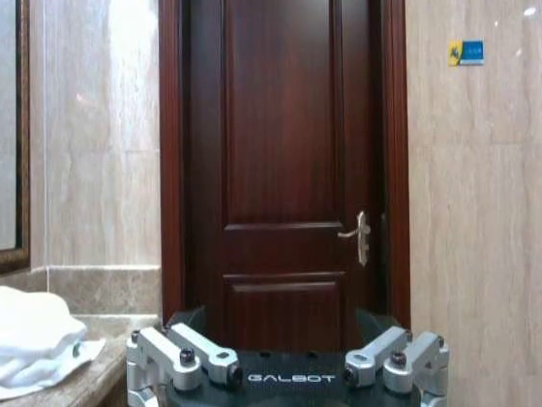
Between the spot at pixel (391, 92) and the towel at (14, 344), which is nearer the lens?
towel at (14, 344)
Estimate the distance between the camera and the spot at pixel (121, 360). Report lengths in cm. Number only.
71.1
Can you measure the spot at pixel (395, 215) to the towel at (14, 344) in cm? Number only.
101.9
